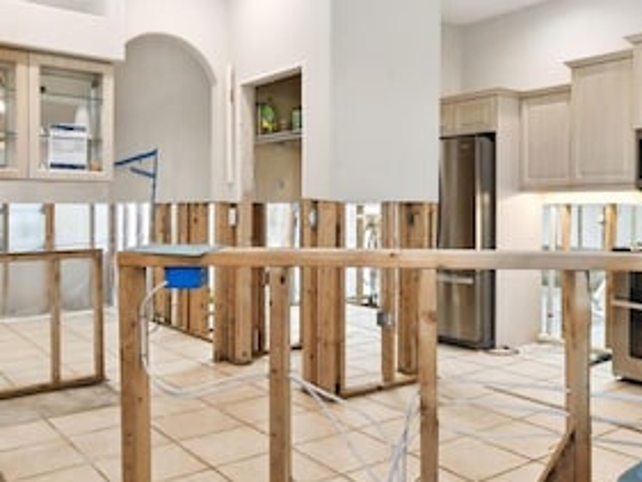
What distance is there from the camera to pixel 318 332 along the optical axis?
418 cm

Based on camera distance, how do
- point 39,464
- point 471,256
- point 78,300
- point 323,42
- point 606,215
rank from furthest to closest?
point 78,300, point 606,215, point 323,42, point 39,464, point 471,256

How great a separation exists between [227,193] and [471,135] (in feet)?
6.94

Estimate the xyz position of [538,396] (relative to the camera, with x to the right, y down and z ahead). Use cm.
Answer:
(142, 99, 425)

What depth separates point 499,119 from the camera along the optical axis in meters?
5.25

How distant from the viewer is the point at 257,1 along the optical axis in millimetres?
4495

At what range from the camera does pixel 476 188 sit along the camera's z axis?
17.5 feet

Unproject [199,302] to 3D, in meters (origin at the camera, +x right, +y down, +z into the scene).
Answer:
(-1.05, 0.52, 5.78)

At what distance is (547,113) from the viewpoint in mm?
5134

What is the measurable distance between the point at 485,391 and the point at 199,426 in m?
1.84

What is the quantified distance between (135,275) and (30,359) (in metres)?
3.90

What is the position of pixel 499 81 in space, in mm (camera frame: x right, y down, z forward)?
(1690, -1521, 5934)

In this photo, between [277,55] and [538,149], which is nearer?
[277,55]

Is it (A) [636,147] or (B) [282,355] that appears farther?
(A) [636,147]

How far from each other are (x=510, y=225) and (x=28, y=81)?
3.75m

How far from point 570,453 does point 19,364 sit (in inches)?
177

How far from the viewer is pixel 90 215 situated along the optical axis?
247 inches

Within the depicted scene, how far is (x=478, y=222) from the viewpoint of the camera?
210 inches

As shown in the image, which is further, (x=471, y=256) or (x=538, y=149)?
(x=538, y=149)

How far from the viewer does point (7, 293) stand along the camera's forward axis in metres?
6.52

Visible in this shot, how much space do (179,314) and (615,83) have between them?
163 inches

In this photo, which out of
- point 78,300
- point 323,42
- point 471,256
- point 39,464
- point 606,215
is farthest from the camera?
point 78,300

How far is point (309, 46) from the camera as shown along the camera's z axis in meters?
3.99
